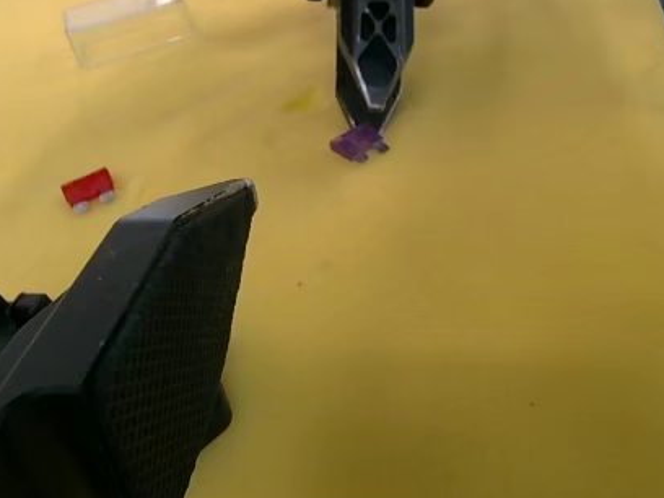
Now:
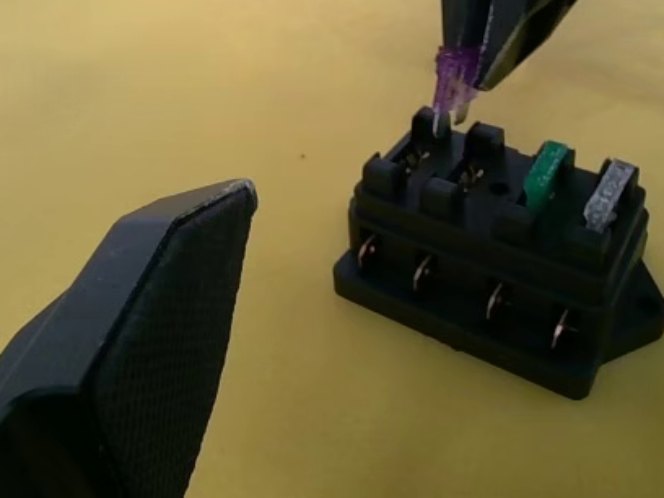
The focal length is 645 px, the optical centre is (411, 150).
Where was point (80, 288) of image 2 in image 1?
on the gripper
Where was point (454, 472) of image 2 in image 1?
out of view
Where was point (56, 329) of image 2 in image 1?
on the gripper
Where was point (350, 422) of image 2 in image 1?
out of view
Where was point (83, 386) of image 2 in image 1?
on the gripper
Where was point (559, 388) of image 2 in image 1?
out of view
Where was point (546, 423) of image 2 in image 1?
out of view
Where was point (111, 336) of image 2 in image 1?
on the gripper
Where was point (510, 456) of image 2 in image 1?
out of view
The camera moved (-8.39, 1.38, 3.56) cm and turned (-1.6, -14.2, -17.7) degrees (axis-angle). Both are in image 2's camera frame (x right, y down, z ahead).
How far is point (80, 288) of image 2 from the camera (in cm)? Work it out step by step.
Match in image 1: it moves with the camera, so can't triangulate
Depth ≈ 6.6 cm
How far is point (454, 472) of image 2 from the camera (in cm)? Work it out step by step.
Match in image 1: out of view, so can't triangulate
Depth ≈ 12.4 cm
